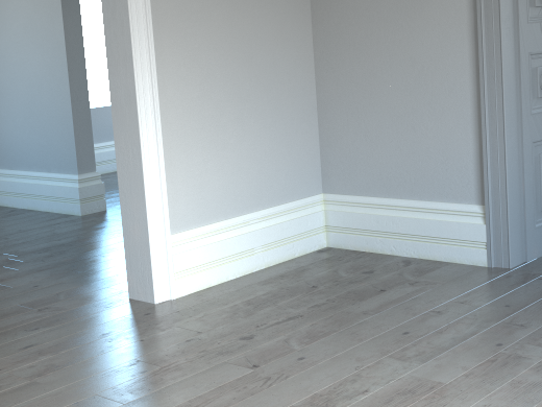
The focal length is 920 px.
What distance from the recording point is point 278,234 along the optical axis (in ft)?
19.2

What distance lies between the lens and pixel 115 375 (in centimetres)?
407

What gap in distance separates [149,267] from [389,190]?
166 centimetres

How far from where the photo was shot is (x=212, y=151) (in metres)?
5.41

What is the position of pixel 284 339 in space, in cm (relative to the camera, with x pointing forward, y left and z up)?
(439, -6, -64)

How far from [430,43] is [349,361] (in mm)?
2233

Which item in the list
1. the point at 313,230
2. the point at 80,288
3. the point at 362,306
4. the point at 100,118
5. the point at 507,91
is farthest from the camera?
the point at 100,118

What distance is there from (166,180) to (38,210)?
3.64m

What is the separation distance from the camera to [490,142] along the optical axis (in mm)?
5298

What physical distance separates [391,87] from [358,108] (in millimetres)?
289

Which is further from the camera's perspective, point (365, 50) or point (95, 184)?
point (95, 184)

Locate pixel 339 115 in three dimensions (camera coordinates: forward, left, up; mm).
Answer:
(6004, -442, 573)

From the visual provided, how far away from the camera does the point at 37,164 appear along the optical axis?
27.5ft

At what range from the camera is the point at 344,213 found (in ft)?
19.9

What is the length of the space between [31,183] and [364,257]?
3.83 m

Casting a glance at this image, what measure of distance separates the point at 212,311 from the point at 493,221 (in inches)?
67.7

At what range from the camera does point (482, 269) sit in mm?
5392

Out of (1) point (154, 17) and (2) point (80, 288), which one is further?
(2) point (80, 288)

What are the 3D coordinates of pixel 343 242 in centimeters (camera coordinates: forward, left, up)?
(612, -47, -26)

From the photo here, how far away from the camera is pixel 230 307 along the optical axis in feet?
16.3

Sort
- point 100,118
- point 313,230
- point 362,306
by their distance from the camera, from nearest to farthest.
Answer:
point 362,306 < point 313,230 < point 100,118

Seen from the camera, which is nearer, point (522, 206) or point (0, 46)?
point (522, 206)

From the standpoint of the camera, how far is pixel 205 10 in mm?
5293
